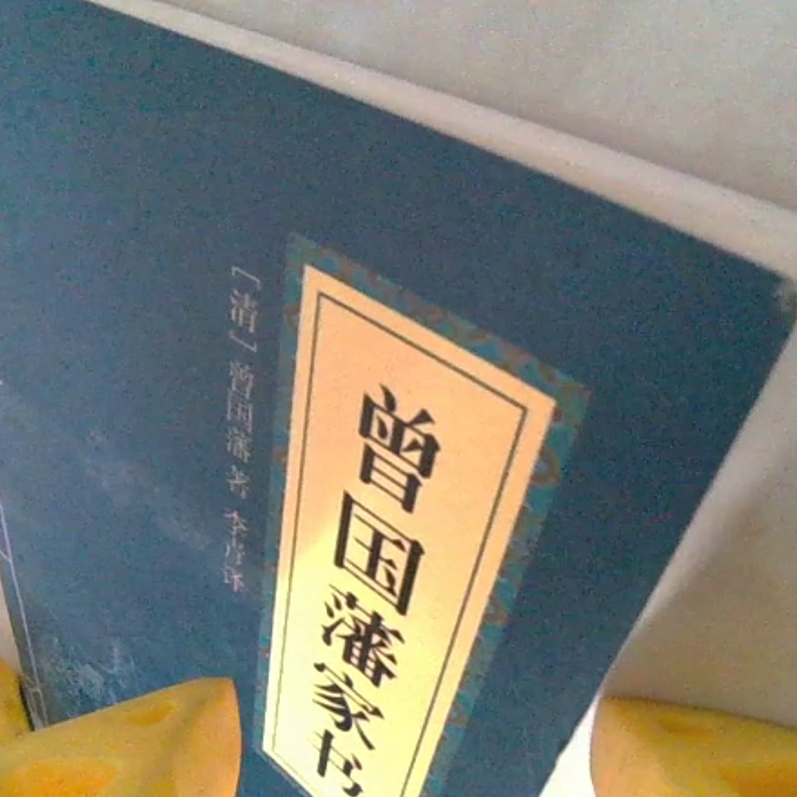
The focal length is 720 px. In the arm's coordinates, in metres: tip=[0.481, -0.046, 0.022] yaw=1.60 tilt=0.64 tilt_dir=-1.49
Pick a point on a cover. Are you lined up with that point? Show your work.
Cover: at (108, 273)
Where the gripper would land if lowered vertically: (440, 689)
Error right in the image ≈ -0.060 m
Error up in the image ≈ 0.048 m
Image right, in the arm's axes = (cos(yaw), sin(yaw)) = (cos(1.60), sin(1.60)) = (-0.029, 1.000)
Image up, in the arm's axes = (-sin(yaw), cos(yaw)) = (-1.000, -0.029)
Move = error right · image right + error up · image up = -0.060 · (-0.029, 1.000) + 0.048 · (-1.000, -0.029) = (-0.046, -0.061) m
Target = tip + move = (0.481, -0.046) + (-0.046, -0.061) = (0.435, -0.107) m
Length of the move = √((-0.046)² + (-0.061)²) = 0.076 m
Lined up (within 0.02 m)? 0.076 ≥ 0.02, so no
